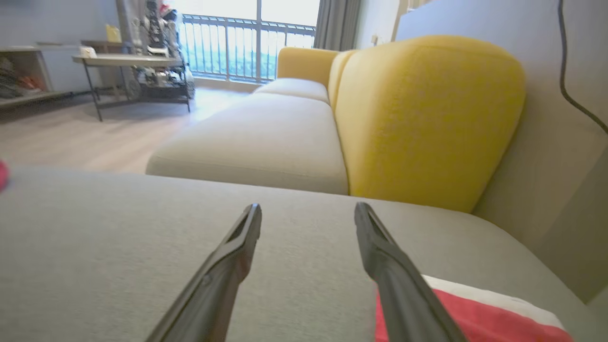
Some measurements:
deeper object, point (x=256, y=283) vs point (x=427, y=97):
point (x=427, y=97)
deeper object, point (x=144, y=40) vs point (x=273, y=23):
point (x=273, y=23)
deeper object, point (x=554, y=63) vs point (x=120, y=237):
point (x=554, y=63)
point (x=350, y=127) observed depth (cm):
80.6
straight-line distance point (x=427, y=97) to point (x=554, y=63) (cm):
24.1
true distance point (x=144, y=40) to point (x=350, y=127) (cm):
278.5
point-to-point distance point (x=273, y=23)–point (x=256, y=283) (cm):
407.6
